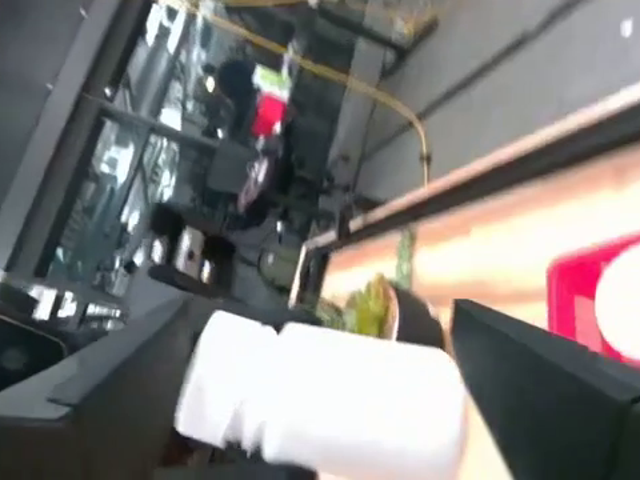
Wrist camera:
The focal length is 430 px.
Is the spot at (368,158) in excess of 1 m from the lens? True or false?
true
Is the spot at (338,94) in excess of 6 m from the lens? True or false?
false
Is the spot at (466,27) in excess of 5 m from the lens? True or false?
false
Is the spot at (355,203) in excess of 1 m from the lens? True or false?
false
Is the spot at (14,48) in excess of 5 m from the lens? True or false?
false
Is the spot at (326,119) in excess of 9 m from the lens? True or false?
false
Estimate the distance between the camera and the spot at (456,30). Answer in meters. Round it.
2.6 m
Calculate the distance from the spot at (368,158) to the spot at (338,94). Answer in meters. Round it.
0.8 m
